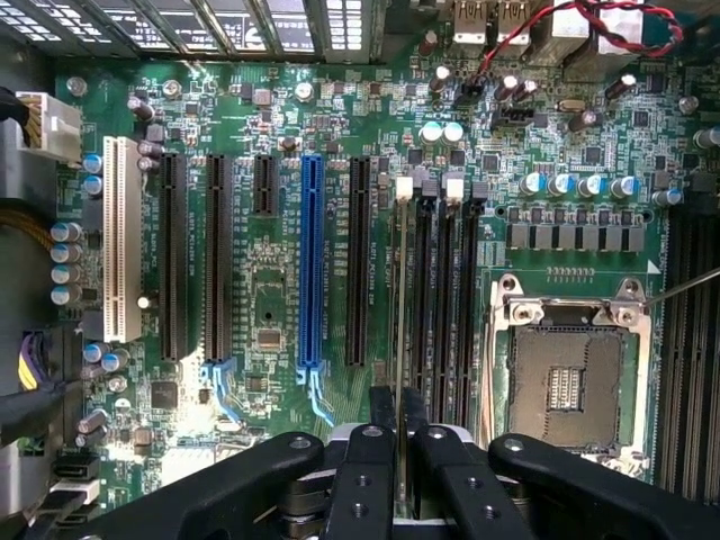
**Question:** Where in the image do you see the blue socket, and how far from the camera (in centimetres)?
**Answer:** (312,259), 19.1cm

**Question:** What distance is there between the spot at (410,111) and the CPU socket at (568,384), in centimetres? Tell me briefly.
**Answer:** It comes to 14.1cm.

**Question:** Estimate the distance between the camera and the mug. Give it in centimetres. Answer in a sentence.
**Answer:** I can't answer that: there isn't a mug in the photo.

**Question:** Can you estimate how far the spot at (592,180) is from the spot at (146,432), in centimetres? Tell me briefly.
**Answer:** 22.4cm

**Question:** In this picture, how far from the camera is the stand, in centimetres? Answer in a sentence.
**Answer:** I'd need a view that shows the stand, and this one doesn't.

